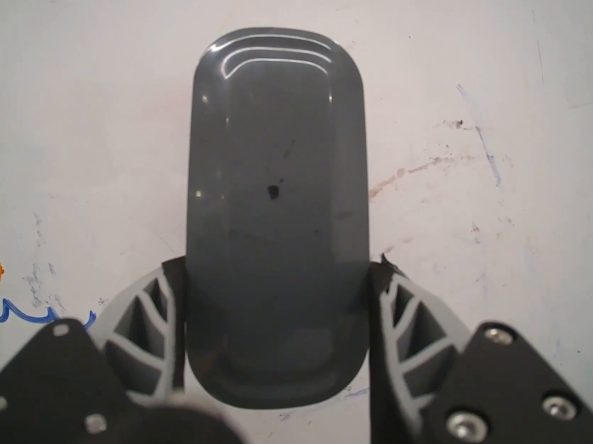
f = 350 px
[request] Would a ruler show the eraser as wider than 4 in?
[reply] No
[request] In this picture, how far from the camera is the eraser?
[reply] 4.3 in
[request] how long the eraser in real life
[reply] 5.0 in
